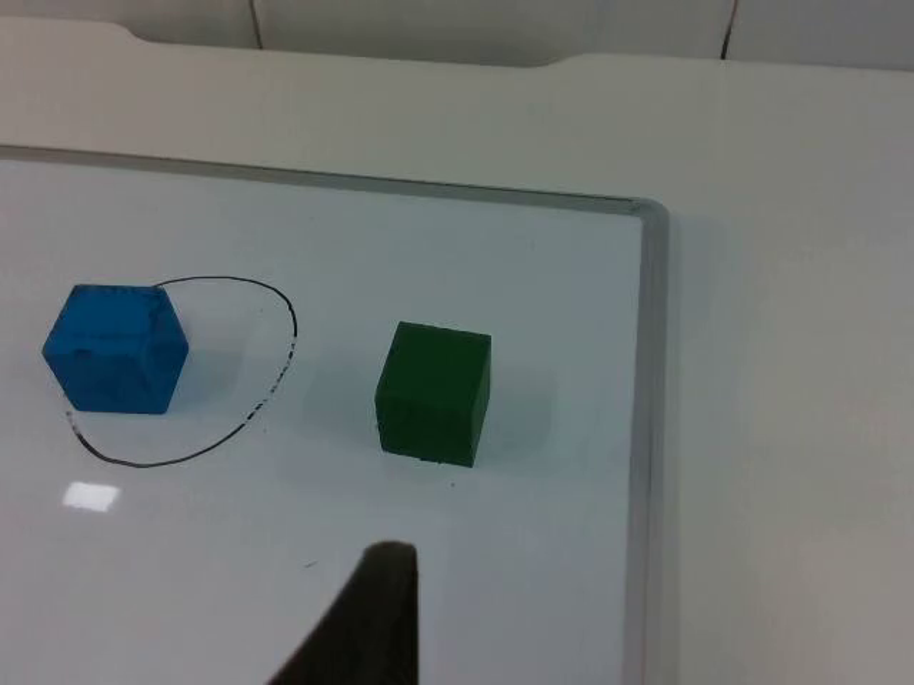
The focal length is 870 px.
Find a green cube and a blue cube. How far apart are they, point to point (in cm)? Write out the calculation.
Green cube: at (436, 393), depth ≈ 40.5 cm
Blue cube: at (119, 347), depth ≈ 43.0 cm
Difference in the image plane ≈ 15.7 cm
Depth difference = 43.0 - 40.5 = 2.5 cm
Straight-line distance = sqrt(difference in the image plane^2 + depth difference^2) = sqrt(15.7^2 + 2.5^2) = 15.9 cm
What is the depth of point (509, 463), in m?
0.438
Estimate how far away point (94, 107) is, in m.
0.671
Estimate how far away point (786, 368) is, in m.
0.477
